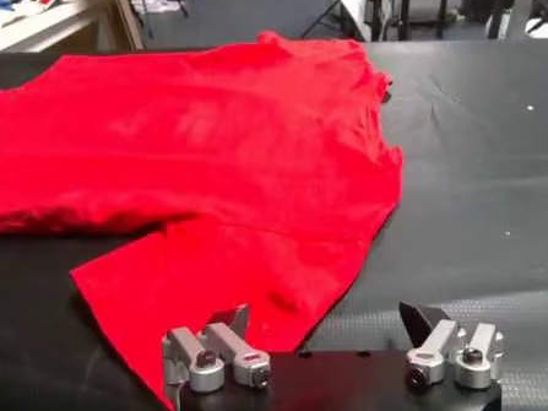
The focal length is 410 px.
Operator: For the surface at (253, 129) and the surface at (543, 249), whose distance to the camera is larger?
Robot: The surface at (253, 129).
Operator: For the surface at (320, 153) and the surface at (200, 254), whose distance to the camera is larger?
Robot: The surface at (320, 153).
Operator: For the surface at (364, 218) and the surface at (300, 149), whose distance to the camera is larger?
Robot: The surface at (300, 149).
